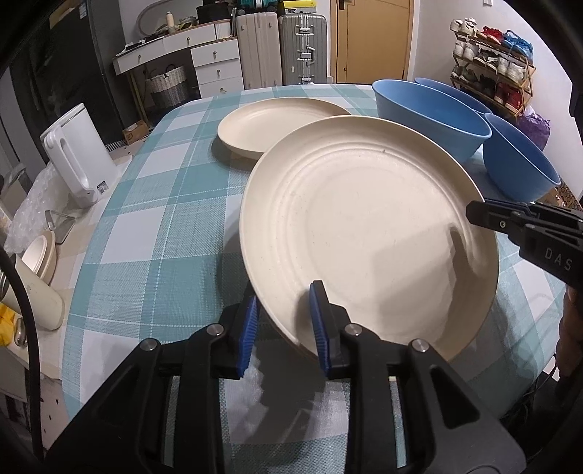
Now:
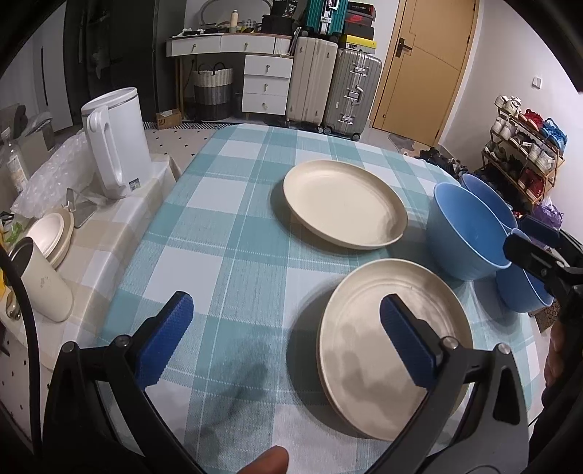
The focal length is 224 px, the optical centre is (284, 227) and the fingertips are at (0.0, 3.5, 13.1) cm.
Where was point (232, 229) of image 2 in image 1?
[175, 181]
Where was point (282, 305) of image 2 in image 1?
[221, 231]
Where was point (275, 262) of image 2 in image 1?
[215, 195]
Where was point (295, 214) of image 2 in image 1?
[232, 148]
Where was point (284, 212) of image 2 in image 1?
[224, 154]
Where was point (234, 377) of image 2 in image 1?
[176, 317]
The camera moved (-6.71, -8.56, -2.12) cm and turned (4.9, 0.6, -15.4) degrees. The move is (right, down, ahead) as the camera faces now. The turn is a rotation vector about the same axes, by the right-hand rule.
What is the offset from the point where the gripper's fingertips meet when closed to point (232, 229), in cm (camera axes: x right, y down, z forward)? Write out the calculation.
Same point in image 1: (175, 181)
Lens distortion: too large to triangulate
Depth by eye ≈ 32.0 cm
Right of the camera ≈ -7.7 cm
Down from the camera ≈ 0.4 cm
From the fingertips = (right, down, depth) − fingertips = (-7.7, 0.4, 32.0) − (0.0, 3.5, 13.1) = (-7.7, -3.1, 18.9) cm
Between the fingers? no
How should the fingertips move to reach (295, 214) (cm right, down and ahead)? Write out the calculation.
Same point in image 1: (232, 148)
Lens distortion: too large to triangulate
Depth by eye ≈ 33.0 cm
Right of the camera = (x − centre x) × depth / focal length = (295 − 284) × 33.0 / 224 = 1.6 cm
Down from the camera = (y − centre y) × depth / focal length = (214 − 227) × 33.0 / 224 = -1.9 cm
From the fingertips = (right, down, depth) − fingertips = (1.6, -1.9, 33.0) − (0.0, 3.5, 13.1) = (1.6, -5.4, 19.9) cm
Between the fingers? no
